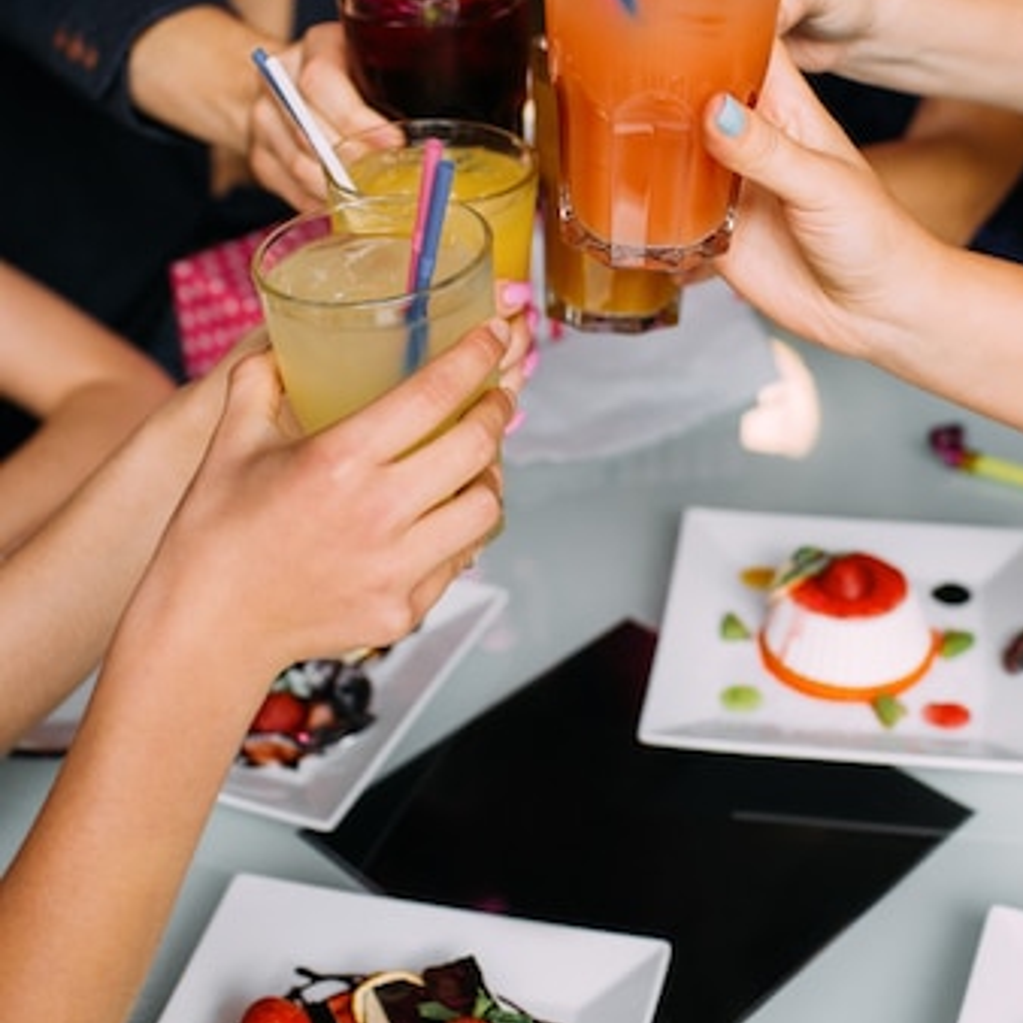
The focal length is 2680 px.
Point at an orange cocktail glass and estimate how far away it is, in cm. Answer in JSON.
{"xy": [658, 55], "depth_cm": 108.2}
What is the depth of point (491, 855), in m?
1.215
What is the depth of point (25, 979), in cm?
96.0
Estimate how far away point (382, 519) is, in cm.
98.1
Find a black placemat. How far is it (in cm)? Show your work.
Position in the image: (646, 839)
Endpoints: (367, 791), (894, 882)
Size in the image = √((894 - 367)² + (882 - 791)²) = 535 px
True size ≈ 24.4 cm
Depth = focal length · true size / size in the image = 2680 · 24.4 / 535 = 122.2 cm
